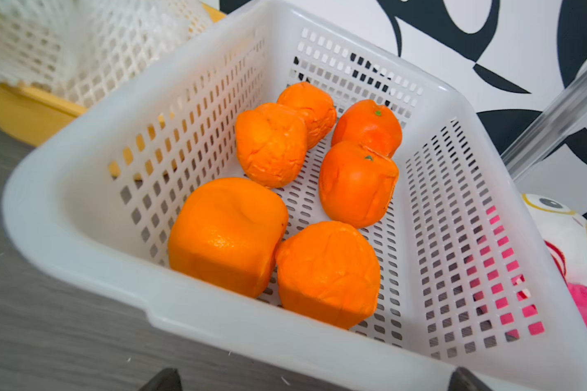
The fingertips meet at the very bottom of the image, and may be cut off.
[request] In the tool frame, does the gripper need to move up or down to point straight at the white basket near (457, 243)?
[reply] down
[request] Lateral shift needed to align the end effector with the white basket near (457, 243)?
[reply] 0.118 meters right
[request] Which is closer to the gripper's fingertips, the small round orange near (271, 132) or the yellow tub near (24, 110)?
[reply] the small round orange
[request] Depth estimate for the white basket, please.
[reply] about 0.236 meters
